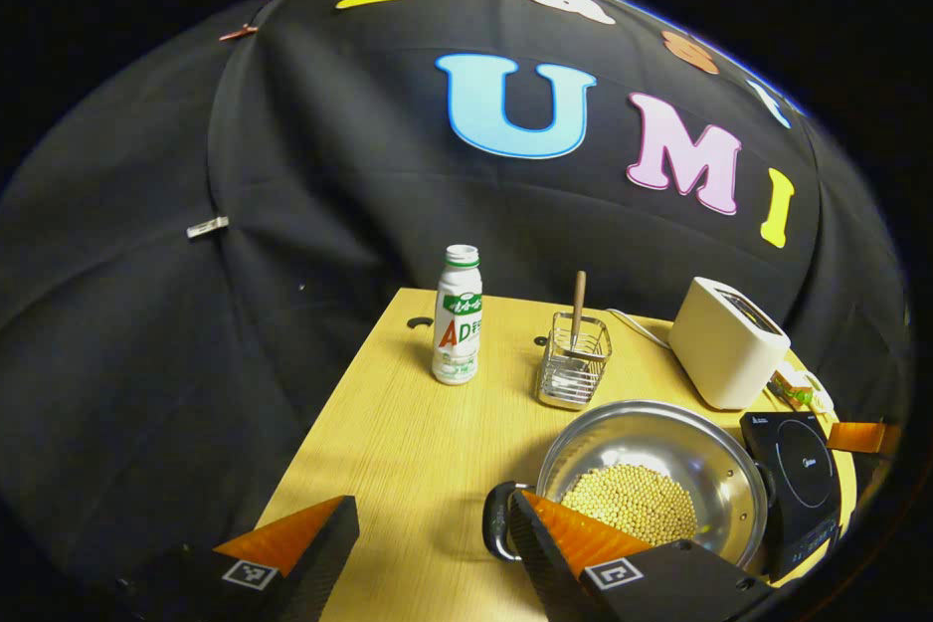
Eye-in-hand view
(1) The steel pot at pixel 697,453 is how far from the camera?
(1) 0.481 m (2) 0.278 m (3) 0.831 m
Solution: 2
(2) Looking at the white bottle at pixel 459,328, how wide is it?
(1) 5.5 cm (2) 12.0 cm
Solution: 1
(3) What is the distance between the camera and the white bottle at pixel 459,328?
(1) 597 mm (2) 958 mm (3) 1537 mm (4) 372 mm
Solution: 4
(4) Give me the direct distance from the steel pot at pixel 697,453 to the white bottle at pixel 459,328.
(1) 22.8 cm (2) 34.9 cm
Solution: 2
